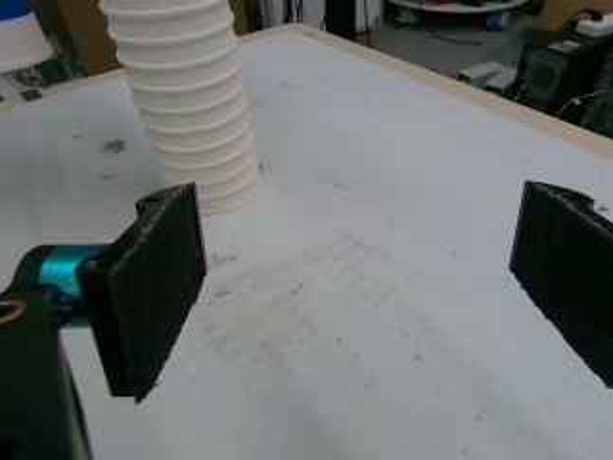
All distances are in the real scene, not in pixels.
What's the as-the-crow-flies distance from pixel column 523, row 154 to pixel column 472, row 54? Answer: 231 cm
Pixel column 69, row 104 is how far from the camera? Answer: 51 cm
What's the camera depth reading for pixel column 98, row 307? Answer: 7 cm
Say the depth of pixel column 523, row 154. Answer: 37 cm
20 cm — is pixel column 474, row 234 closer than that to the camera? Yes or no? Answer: No
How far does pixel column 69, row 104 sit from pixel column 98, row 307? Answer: 53 cm
